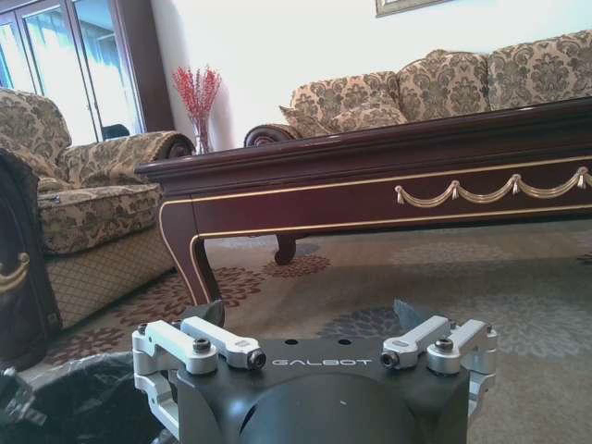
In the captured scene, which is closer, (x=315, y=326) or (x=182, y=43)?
(x=315, y=326)

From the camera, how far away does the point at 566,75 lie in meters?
2.031

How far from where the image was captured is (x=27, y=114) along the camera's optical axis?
66.14 inches

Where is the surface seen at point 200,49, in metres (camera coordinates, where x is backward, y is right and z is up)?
(-2.981, -0.754, 1.449)

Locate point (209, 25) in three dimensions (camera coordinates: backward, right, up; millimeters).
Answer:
(-2912, -663, 1612)

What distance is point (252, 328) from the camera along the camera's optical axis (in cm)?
106.4

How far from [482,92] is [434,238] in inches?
44.17

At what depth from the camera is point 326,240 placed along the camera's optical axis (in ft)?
6.480

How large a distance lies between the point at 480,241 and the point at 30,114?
2143mm

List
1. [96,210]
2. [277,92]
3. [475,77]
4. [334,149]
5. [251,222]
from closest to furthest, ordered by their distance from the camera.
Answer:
[334,149], [251,222], [96,210], [475,77], [277,92]

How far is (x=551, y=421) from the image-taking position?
0.588m

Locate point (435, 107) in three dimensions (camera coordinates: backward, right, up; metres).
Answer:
(-2.287, 0.911, 0.741)

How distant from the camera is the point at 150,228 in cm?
152.7

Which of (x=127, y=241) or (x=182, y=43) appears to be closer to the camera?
(x=127, y=241)

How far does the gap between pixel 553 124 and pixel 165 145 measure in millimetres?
1464

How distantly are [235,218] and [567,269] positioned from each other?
1075 mm

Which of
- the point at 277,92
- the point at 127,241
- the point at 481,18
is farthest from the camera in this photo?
the point at 277,92

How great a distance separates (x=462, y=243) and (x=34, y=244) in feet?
5.250

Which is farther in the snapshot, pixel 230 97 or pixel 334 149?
pixel 230 97

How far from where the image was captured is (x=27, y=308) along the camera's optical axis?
1.008m

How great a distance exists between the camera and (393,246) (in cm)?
168.9

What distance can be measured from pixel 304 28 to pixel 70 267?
7.834 ft

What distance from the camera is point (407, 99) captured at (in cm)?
234.9
